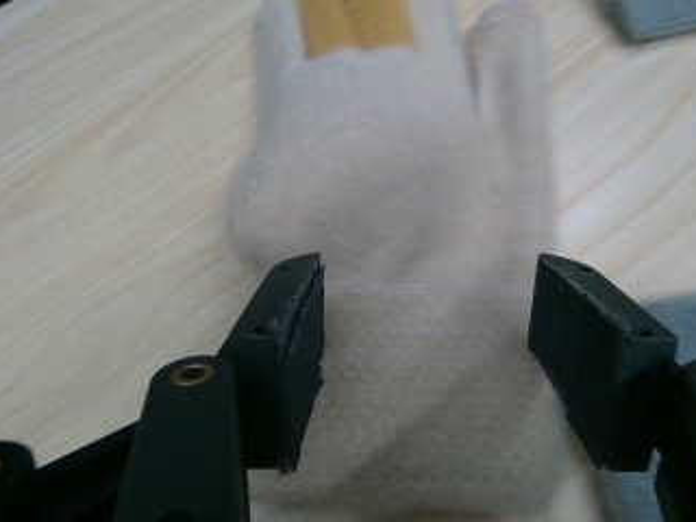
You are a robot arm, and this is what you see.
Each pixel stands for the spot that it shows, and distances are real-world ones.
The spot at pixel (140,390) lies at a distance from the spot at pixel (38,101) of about 5.0 in.
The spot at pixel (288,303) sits 3.1 in from the camera.
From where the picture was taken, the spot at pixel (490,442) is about 4.3 in away.
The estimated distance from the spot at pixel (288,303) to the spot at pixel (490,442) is 2.5 in.
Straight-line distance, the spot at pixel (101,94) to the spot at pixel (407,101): 4.7 in.
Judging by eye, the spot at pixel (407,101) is 6.0 in from the camera.
